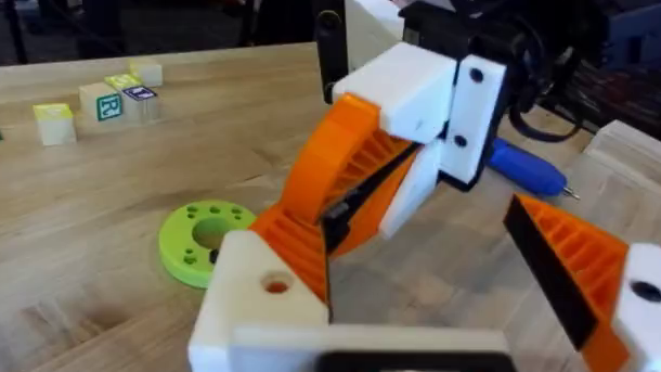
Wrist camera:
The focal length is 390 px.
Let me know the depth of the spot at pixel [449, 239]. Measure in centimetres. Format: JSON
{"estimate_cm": 45.3}
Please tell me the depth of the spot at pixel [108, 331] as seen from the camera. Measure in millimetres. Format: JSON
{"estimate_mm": 275}
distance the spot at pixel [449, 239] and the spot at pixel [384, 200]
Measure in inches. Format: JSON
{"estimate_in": 10.1}
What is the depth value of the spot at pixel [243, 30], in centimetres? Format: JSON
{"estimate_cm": 275.4}
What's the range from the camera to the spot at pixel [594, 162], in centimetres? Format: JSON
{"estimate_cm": 74.2}
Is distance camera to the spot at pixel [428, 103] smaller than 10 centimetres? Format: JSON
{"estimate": false}
